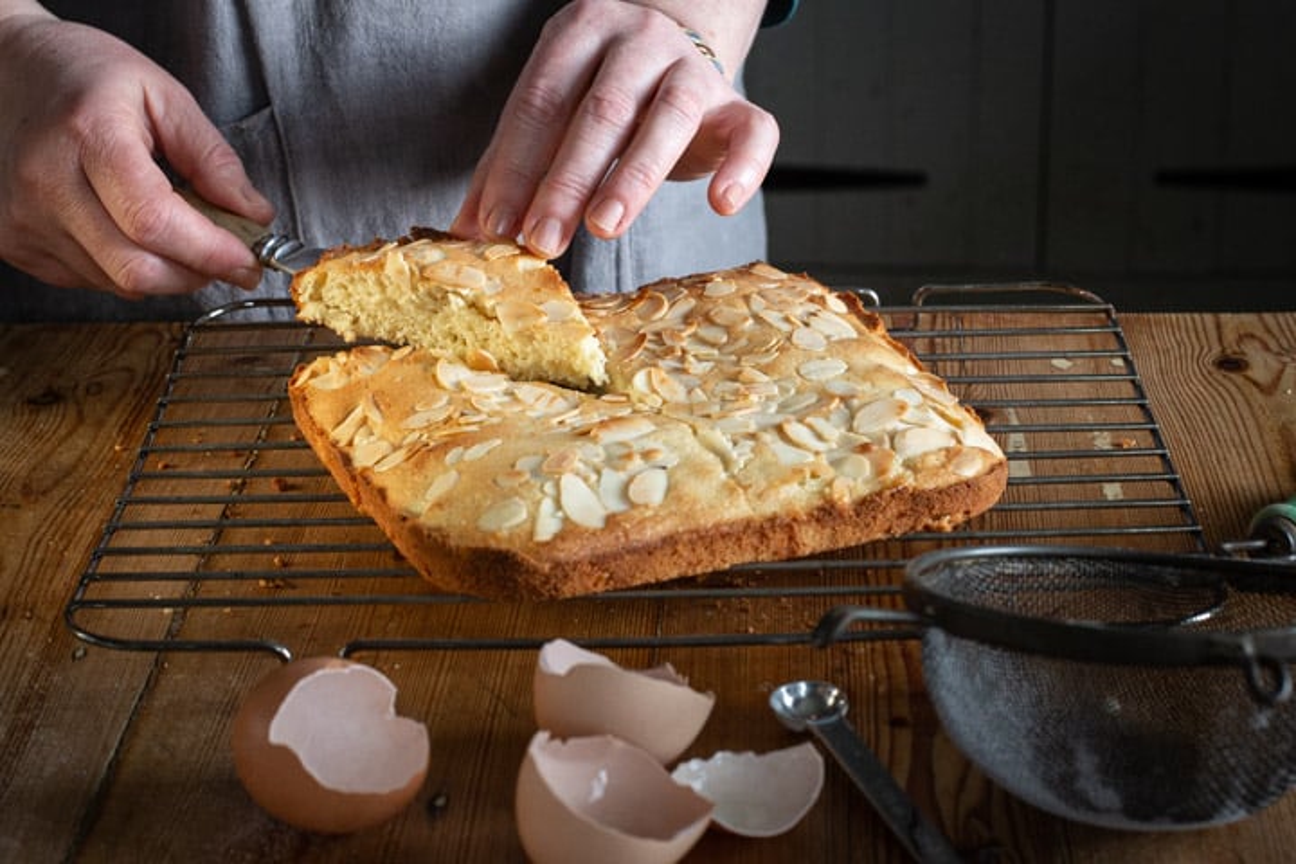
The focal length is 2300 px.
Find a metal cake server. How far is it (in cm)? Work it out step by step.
Position in the image: (260, 238)
Edges: (177, 189), (314, 265)
Apparent size = √((314 - 177)² + (265 - 189)²) = 157 px
Real size ≈ 5.2 cm
Depth = focal length · real size / apparent size = 2300 · 5.2 / 157 = 76.2 cm
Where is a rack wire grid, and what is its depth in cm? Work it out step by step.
Position in the image: (355, 591)
Edges: (94, 555), (1165, 447)
Apparent size = √((1165 - 94)² + (555 - 447)²) = 1076 px
Real size ≈ 33.2 cm
Depth = focal length · real size / apparent size = 2300 · 33.2 / 1076 = 71.0 cm
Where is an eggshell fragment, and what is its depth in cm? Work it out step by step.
Position in the image: (328, 746)
Edges: (236, 713), (422, 780)
Apparent size = √((422 - 236)² + (780 - 713)²) = 198 px
Real size ≈ 4.9 cm
Depth = focal length · real size / apparent size = 2300 · 4.9 / 198 = 56.9 cm
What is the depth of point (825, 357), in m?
0.722
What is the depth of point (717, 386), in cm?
70.6
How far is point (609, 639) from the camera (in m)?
0.638
